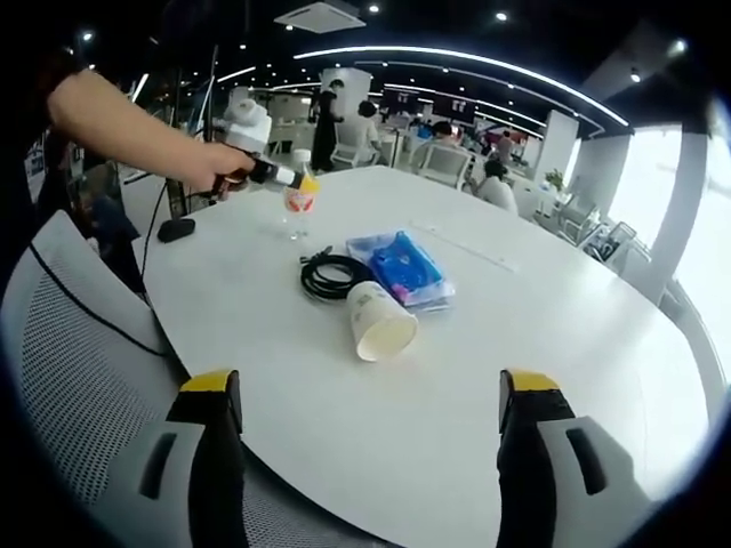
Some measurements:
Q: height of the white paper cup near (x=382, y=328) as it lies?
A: about 6.6 centimetres
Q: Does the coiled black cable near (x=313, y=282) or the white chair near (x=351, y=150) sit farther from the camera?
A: the white chair
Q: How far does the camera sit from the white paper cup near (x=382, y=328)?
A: about 25.0 centimetres
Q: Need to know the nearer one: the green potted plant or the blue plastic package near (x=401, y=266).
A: the blue plastic package
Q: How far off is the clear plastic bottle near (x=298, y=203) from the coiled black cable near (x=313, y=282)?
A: about 15.1 centimetres
